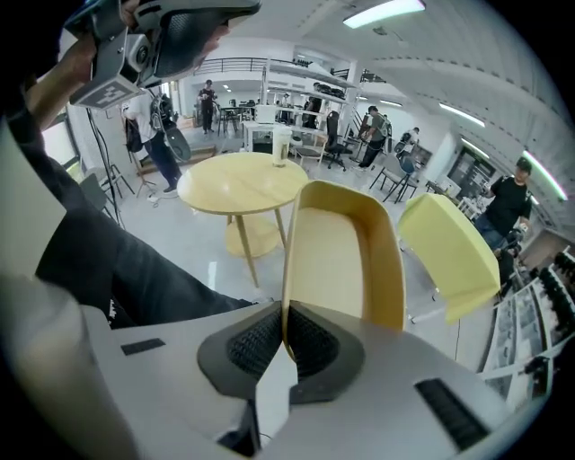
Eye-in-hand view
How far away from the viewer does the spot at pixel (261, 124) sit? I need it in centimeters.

around 161.9 cm

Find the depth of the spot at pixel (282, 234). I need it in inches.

around 38.2 in

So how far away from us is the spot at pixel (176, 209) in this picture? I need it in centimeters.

around 139.2 cm

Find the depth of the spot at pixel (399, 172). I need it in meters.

around 1.647 m

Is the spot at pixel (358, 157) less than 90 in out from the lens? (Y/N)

N

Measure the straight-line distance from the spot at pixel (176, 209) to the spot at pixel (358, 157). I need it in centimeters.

around 464.5 cm

